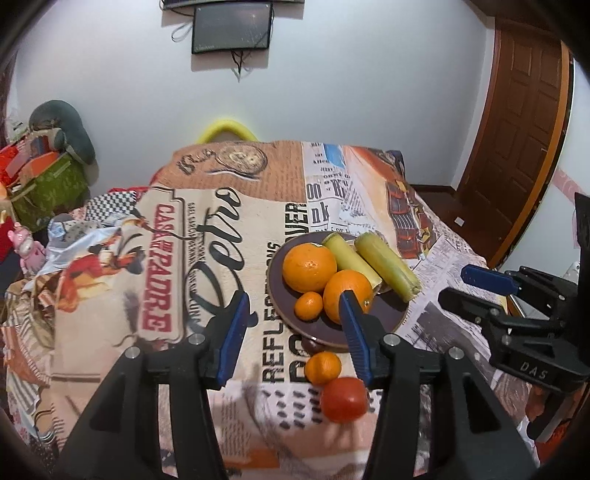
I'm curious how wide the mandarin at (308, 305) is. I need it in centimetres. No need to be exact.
3 centimetres
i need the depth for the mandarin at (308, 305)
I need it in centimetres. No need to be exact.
24 centimetres
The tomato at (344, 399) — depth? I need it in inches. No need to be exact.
6 inches
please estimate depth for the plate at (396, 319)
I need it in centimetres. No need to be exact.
25 centimetres
